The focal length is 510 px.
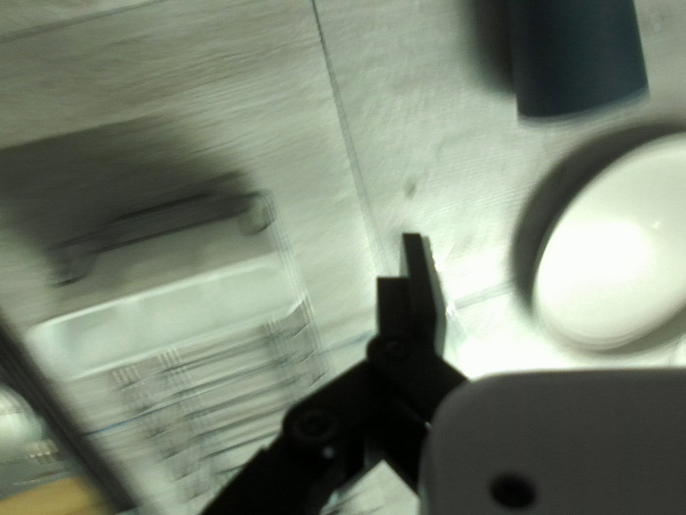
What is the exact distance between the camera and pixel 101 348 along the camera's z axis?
317 mm

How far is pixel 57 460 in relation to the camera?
17.83 inches

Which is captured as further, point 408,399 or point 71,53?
point 71,53

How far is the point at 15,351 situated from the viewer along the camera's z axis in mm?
396

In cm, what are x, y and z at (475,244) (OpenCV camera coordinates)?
(11.3, -1.1, 43.5)

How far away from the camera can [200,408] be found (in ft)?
1.500

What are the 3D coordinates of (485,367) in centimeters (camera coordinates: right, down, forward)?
(14.3, 11.1, 51.0)

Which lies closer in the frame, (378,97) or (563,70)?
(563,70)

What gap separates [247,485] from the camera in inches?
3.50

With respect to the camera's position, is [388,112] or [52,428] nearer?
[388,112]

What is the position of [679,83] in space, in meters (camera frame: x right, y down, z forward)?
(0.268, -0.138, 0.397)

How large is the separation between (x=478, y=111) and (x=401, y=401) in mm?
322

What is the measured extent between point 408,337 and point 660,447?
51 millimetres

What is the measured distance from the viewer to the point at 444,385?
96 millimetres

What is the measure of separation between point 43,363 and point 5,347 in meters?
0.028

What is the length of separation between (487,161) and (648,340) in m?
0.304

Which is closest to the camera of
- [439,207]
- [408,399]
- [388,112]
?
[408,399]

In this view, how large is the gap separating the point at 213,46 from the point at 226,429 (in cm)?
32.7

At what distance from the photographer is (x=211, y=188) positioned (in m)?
0.365

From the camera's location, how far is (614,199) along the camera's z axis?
1.424 ft

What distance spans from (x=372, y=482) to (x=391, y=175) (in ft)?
1.149

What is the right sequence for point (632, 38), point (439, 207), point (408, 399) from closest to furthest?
point (408, 399), point (632, 38), point (439, 207)

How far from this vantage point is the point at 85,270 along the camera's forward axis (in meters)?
0.361
